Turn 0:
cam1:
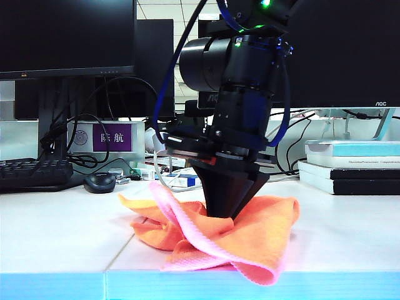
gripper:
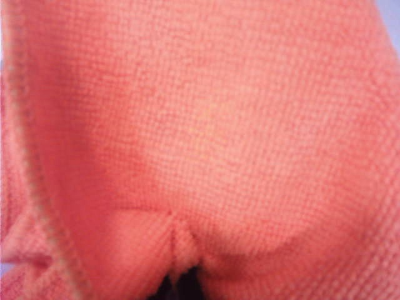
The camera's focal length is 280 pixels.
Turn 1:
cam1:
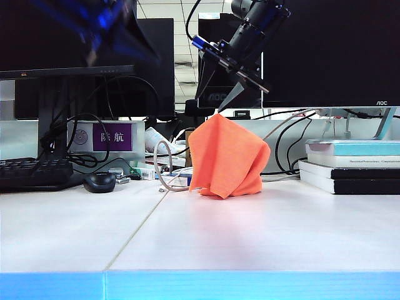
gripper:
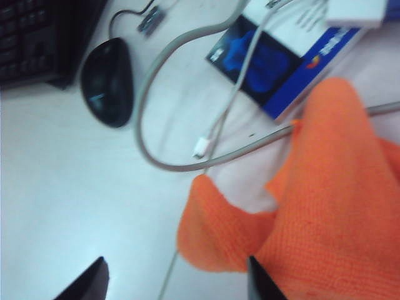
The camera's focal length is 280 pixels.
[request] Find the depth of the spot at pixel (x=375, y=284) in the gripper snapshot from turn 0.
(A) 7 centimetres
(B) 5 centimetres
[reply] (A) 7 centimetres
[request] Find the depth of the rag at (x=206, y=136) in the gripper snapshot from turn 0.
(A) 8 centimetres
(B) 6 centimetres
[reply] (A) 8 centimetres
